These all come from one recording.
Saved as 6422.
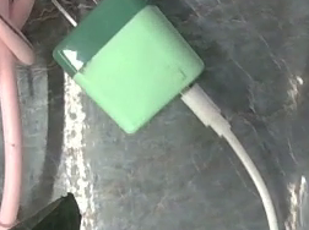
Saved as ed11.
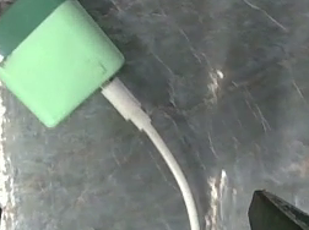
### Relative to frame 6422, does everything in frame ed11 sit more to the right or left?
left

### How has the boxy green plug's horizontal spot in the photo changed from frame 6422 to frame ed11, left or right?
left

